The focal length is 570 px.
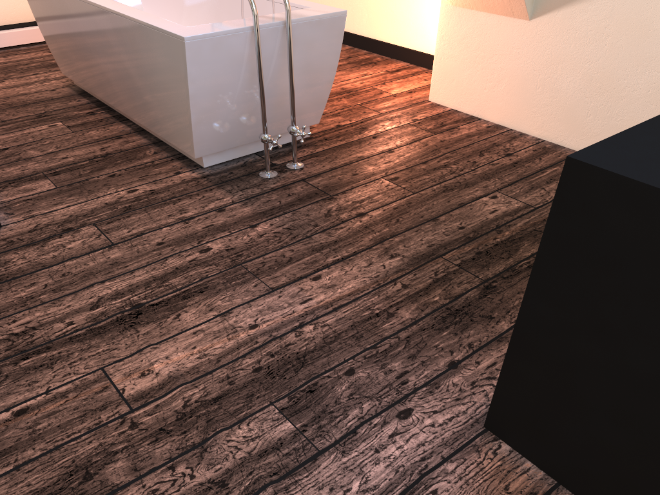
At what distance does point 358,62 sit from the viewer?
429 centimetres

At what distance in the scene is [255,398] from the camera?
5.16 feet

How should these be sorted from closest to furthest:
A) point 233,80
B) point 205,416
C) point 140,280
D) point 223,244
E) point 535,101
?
point 205,416, point 140,280, point 223,244, point 233,80, point 535,101

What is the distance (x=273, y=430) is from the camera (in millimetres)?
1490

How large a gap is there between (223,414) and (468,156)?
1.93 metres

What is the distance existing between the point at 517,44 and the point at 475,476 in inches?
93.8

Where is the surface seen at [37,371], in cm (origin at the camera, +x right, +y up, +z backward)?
(-85, -29, -165)

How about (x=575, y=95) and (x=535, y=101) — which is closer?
(x=575, y=95)

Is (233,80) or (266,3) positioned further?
(266,3)

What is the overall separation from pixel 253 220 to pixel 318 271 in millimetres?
455

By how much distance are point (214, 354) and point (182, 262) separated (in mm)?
517

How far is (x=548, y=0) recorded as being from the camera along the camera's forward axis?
275cm

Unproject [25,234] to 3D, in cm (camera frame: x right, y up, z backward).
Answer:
(-121, 14, -226)

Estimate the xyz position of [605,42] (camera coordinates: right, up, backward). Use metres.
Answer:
(1.26, 1.05, -2.62)

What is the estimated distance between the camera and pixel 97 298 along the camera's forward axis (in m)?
1.93

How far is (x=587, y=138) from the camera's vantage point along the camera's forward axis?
9.40 ft

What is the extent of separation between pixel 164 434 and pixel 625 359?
3.59 feet

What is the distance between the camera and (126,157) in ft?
9.40

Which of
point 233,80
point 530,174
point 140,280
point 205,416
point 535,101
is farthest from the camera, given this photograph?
point 535,101

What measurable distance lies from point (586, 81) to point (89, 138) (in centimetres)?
255

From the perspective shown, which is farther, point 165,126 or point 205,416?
point 165,126

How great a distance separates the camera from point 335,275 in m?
2.03

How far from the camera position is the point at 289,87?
2.53 metres
